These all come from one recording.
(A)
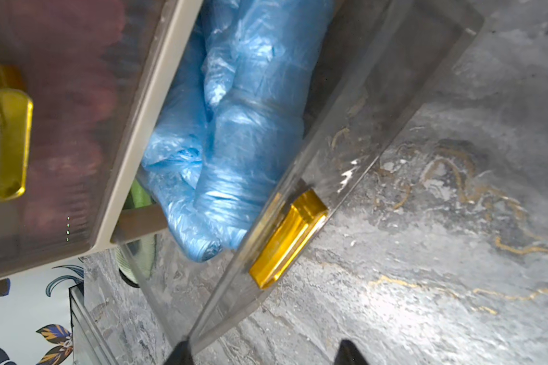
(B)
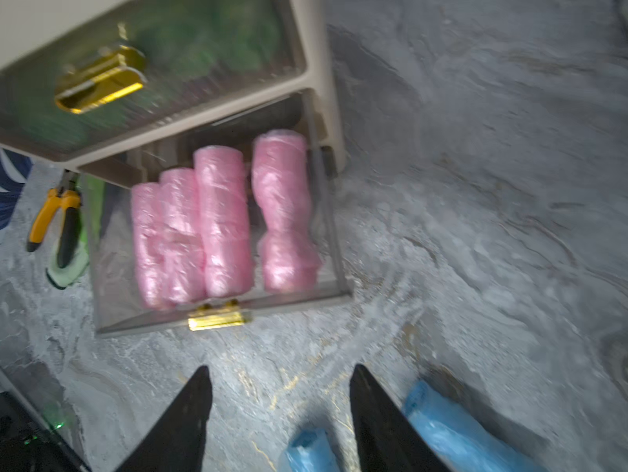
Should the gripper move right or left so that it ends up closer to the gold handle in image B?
left
